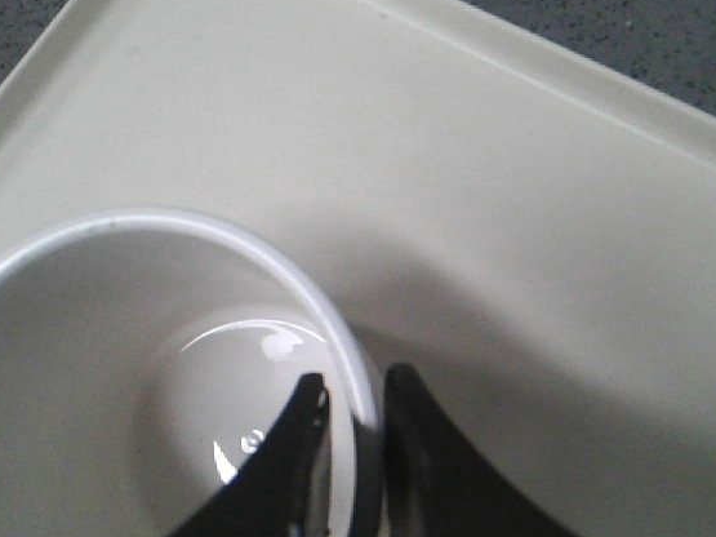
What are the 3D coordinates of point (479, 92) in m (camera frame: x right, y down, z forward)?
(0.041, -0.059, 0.213)

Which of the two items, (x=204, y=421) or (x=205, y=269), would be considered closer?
(x=205, y=269)

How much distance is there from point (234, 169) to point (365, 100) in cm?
5.2

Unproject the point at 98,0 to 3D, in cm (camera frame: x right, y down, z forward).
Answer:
(-9.9, -10.2, 24.1)

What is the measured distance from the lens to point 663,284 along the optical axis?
19.0cm

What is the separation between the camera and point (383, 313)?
20.1cm

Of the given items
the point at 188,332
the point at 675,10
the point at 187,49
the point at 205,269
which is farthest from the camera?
the point at 187,49

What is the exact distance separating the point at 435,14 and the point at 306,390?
161 mm

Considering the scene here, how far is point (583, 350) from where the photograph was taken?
0.189 meters

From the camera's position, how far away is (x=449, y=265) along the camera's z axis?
20.1 cm

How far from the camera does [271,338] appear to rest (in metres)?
0.195

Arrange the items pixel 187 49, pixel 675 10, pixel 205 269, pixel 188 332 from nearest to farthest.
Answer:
pixel 205 269 → pixel 188 332 → pixel 675 10 → pixel 187 49

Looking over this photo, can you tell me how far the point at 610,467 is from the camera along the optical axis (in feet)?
0.593

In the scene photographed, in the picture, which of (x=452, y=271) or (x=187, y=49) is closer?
(x=452, y=271)

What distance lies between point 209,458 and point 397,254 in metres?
0.084

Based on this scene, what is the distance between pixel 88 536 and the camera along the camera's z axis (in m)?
0.160

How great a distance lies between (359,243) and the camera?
0.682 feet

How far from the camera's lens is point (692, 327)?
0.186m

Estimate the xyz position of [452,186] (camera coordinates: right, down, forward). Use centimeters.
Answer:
(3.1, -2.7, 20.7)

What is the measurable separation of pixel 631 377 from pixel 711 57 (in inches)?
4.23

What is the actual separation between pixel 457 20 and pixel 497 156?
0.050m

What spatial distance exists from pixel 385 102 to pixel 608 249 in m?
0.088
